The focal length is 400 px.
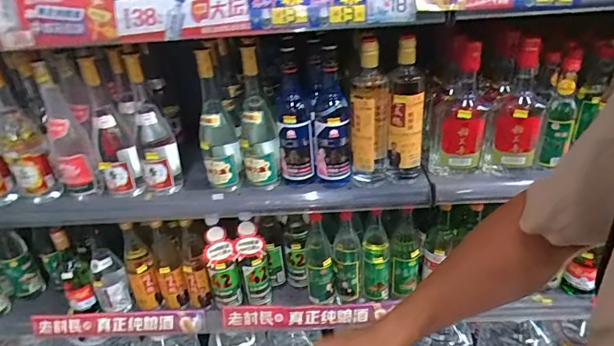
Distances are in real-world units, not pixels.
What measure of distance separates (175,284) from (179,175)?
268 millimetres

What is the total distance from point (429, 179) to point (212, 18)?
48.5cm

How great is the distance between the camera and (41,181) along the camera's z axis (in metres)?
0.79

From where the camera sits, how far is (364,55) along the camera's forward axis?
646mm

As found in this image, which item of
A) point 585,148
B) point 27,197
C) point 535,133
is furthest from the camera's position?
point 27,197

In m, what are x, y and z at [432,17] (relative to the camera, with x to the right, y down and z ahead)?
(0.181, -0.226, 0.586)

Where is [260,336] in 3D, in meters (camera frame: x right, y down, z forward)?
(-0.118, 0.410, 1.014)

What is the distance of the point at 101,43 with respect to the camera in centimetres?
64.0

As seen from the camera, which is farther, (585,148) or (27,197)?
(27,197)

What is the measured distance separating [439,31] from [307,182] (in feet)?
1.16

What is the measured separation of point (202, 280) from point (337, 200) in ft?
1.24

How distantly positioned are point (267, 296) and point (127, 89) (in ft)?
1.81

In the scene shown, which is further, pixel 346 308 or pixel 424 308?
pixel 346 308

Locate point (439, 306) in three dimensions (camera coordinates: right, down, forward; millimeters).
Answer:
(131, 132, 401)

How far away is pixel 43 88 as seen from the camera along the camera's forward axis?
0.72m

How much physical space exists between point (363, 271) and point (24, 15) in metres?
0.78

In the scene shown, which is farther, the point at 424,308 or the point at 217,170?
the point at 217,170

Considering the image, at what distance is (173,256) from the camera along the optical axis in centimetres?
99.4

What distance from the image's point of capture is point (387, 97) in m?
0.71

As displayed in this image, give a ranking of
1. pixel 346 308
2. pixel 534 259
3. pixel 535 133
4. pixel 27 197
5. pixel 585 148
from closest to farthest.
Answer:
pixel 585 148 < pixel 534 259 < pixel 535 133 < pixel 27 197 < pixel 346 308

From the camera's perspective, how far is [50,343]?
1.03m

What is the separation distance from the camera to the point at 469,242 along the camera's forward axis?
16.64 inches

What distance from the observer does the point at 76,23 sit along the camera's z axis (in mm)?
602
